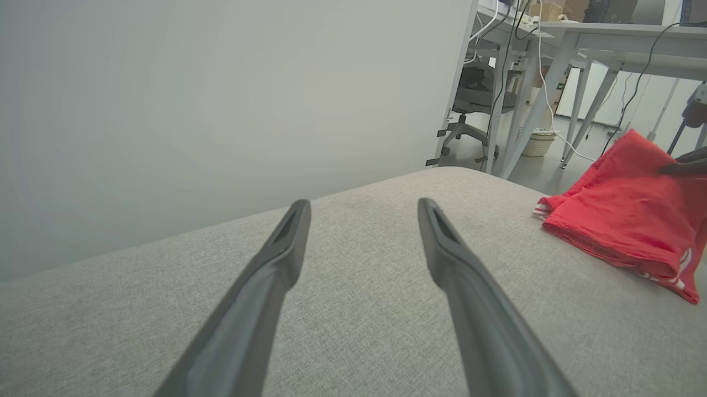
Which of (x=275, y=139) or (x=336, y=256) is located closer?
(x=336, y=256)

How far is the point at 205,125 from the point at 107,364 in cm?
32.1

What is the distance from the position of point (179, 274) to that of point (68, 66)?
0.883 ft

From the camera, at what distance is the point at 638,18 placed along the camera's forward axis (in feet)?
2.42

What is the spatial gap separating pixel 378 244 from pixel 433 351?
0.393 feet

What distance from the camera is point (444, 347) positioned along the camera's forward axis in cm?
19.3

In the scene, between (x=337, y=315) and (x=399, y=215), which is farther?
(x=399, y=215)

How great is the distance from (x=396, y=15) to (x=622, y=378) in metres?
0.60

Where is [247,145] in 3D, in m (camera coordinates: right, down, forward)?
(-0.175, -0.073, 0.445)

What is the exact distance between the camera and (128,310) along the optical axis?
0.18 m

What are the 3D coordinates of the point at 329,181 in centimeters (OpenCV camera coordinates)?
(-5.1, -1.8, 59.0)

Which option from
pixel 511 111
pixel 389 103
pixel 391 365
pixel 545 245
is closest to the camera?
pixel 391 365

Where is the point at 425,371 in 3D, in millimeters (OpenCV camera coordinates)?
(47, 119, 172)

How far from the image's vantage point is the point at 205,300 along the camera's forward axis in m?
0.20

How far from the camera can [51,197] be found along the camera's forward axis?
12.14 inches

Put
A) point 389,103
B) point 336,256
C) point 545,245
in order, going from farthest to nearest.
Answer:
point 389,103
point 545,245
point 336,256

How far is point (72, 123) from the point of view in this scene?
29.6cm

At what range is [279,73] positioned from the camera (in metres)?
0.43

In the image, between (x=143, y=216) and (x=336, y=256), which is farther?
(x=143, y=216)

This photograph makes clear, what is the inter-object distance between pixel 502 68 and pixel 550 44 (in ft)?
0.66

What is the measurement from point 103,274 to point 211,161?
24.0cm

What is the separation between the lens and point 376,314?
8.11 inches

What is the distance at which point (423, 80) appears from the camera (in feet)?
2.11
